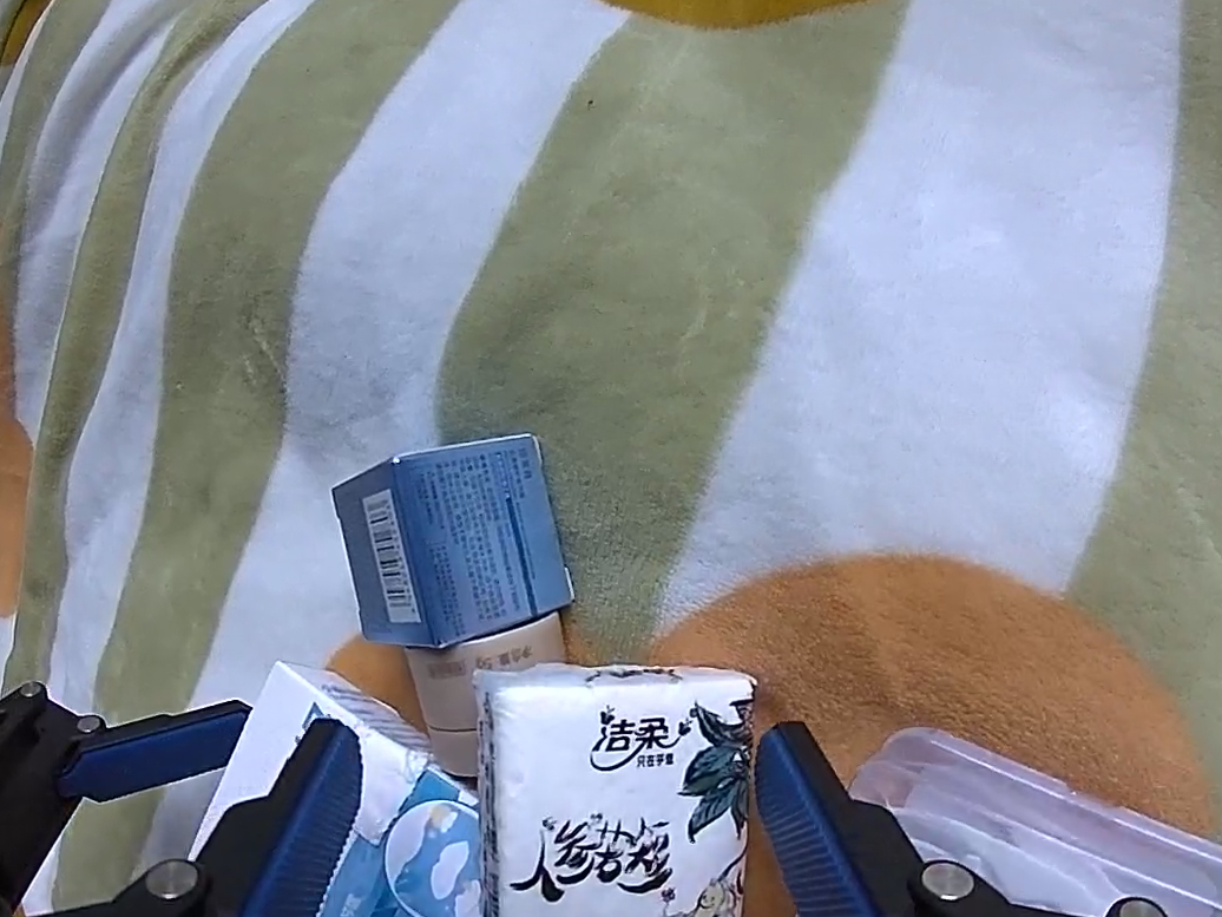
Input: Please work out how wide the blue box near (449, 535) is. Answer in millimetres.
Output: 45 millimetres
Input: What's farther from the viewpoint: the blue box near (449, 535) or the tissue pack near (613, 774)?
Output: The blue box
Input: Say how far the tissue pack near (613, 774) is from the blue box near (449, 535). Answer in millimetres.
Output: 55 millimetres
